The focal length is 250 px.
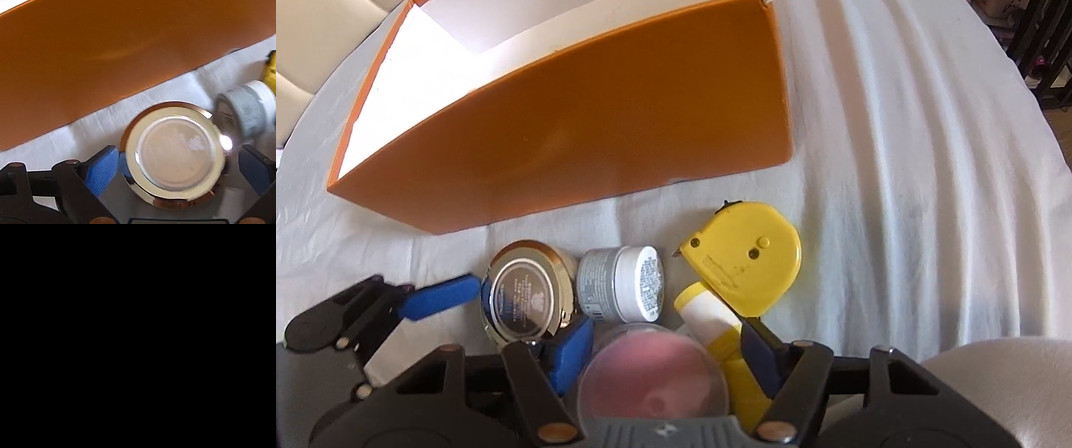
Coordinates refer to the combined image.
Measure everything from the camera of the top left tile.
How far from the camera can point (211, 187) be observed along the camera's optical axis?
12.3 centimetres

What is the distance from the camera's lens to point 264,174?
0.317 ft

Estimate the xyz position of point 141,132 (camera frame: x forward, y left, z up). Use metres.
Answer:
(0.137, -0.002, -0.011)

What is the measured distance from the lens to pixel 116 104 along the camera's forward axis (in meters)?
0.198

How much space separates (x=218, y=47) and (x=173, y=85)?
0.156 feet

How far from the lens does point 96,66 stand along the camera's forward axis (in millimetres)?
153

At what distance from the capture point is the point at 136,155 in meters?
0.134

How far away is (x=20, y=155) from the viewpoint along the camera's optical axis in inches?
7.34

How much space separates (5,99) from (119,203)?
0.323ft

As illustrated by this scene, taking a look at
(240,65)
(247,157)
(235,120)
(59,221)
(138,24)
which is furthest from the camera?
(240,65)

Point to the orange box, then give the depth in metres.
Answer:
(108, 52), 0.146 metres

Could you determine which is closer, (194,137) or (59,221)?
(59,221)

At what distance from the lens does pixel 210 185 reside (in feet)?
0.406

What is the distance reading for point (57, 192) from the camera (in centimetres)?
9.3

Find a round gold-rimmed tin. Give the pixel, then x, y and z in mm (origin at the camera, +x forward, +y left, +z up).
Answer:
[177,154], at (131, -20, -22)

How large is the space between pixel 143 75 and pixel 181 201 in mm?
95

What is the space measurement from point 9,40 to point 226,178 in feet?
0.518

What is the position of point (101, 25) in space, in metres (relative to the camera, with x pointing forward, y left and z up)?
(0.127, 0.020, 0.045)

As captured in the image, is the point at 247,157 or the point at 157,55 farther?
the point at 157,55
